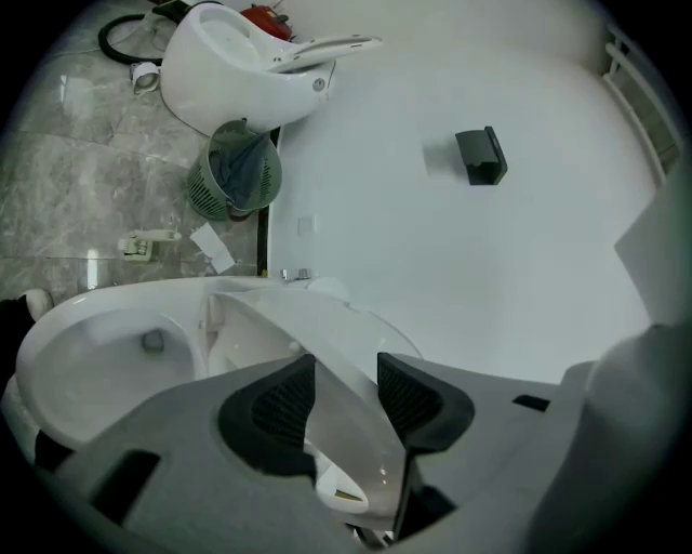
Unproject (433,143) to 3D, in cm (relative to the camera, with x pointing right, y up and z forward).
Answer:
(33.0, 50.6, 47.8)

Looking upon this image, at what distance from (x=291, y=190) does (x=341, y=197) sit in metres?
0.311

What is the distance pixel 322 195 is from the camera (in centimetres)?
68.4

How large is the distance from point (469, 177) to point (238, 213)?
2.684 ft

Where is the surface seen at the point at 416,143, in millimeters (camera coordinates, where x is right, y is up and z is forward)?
(274, 517, 504)

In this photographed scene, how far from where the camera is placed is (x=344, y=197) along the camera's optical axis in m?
0.639

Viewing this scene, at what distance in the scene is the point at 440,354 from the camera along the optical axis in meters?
0.477

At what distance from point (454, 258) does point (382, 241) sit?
0.252 meters

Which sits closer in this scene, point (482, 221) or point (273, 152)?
point (482, 221)

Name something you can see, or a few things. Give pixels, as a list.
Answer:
- seat (325, 325)

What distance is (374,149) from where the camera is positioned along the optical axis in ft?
1.898

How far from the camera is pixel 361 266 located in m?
0.606

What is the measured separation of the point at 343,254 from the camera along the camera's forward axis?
0.639 m

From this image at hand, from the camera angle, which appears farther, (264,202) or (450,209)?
(264,202)

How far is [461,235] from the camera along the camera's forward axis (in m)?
0.457

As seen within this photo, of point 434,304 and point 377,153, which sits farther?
point 377,153

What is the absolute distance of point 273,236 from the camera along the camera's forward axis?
81.9 cm

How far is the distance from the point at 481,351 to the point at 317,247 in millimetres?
734
